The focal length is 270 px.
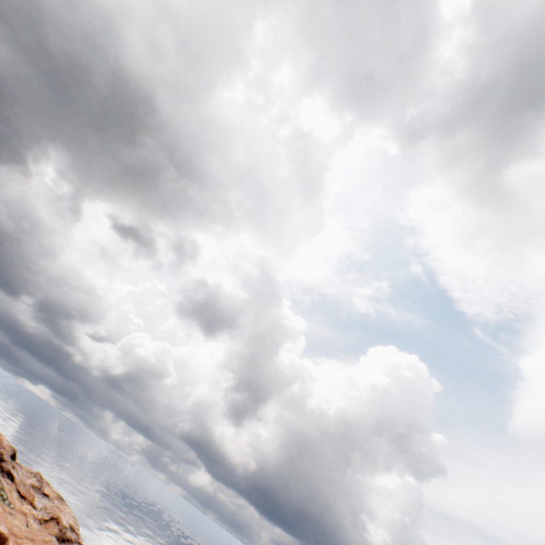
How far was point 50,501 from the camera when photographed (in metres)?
40.5

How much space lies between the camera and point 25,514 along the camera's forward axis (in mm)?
34781

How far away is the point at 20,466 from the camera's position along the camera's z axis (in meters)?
39.5

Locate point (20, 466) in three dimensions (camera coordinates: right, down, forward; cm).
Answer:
(-3645, 2797, 3934)

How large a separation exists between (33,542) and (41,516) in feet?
30.8

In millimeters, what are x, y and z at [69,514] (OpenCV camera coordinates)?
(-31233, 37257, 41906)

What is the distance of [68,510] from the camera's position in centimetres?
4272

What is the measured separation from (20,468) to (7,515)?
938 cm

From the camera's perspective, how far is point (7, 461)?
37219mm

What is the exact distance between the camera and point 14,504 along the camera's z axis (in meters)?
34.7

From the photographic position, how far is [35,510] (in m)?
37.0

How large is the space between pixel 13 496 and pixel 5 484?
1927 millimetres

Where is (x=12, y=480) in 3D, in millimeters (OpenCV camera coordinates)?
(-35264, 28223, 36938)

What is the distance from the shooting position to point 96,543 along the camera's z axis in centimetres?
7469

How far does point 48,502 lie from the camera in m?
40.2
